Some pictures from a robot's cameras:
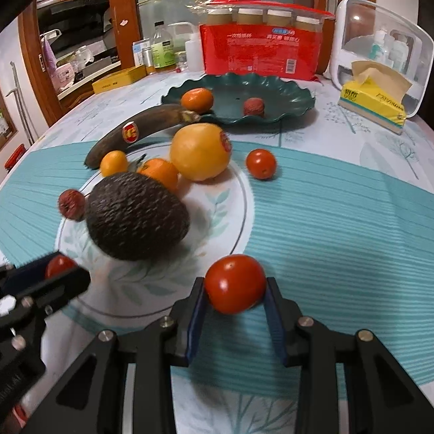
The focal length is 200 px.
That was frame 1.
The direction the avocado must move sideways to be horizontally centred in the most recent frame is right.
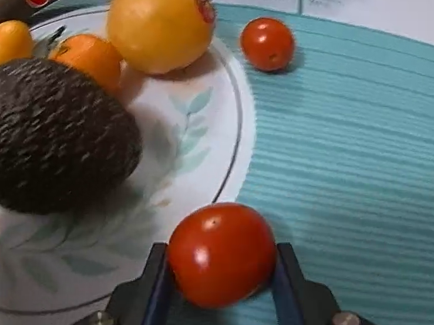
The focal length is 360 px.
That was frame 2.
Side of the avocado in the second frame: left.
